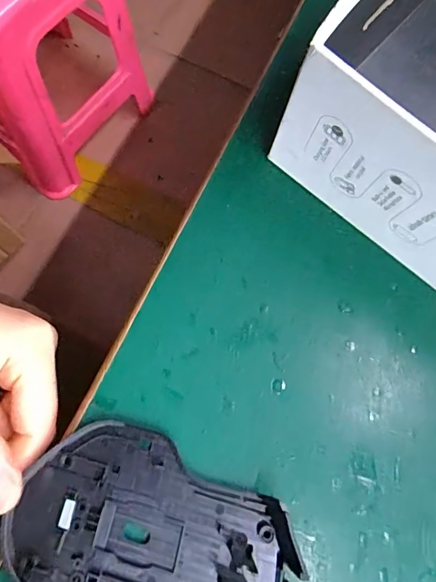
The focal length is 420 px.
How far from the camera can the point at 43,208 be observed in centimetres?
98.5

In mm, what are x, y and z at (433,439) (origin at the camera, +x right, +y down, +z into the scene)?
(94, 62, 212)

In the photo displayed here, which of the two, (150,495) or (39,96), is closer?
(150,495)

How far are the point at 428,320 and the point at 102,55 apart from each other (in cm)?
114.5

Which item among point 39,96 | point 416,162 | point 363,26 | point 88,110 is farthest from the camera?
point 88,110

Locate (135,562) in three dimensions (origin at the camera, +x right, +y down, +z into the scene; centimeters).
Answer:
(-3.4, 10.6, 18.9)

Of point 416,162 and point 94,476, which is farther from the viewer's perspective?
point 94,476

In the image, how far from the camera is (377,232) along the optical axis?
216 mm

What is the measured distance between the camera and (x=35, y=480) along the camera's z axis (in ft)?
0.619

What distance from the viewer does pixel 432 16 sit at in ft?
0.850

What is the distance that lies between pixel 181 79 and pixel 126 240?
49.0 cm

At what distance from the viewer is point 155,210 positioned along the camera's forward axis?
983 millimetres

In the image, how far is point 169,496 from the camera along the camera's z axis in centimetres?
19.4

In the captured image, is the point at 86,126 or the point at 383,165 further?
the point at 86,126

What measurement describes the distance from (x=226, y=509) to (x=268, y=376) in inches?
2.24

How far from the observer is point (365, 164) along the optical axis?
176 mm

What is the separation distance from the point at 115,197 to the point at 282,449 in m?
0.891

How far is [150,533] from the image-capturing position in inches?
7.55

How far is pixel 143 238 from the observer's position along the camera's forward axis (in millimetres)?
990

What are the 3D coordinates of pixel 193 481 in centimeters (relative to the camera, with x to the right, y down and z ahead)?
(-1.2, 7.8, 19.6)

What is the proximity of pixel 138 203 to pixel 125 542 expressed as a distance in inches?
34.41

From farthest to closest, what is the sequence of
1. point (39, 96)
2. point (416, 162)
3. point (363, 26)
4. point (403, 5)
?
point (39, 96)
point (403, 5)
point (363, 26)
point (416, 162)

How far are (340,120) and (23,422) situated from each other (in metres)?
0.186
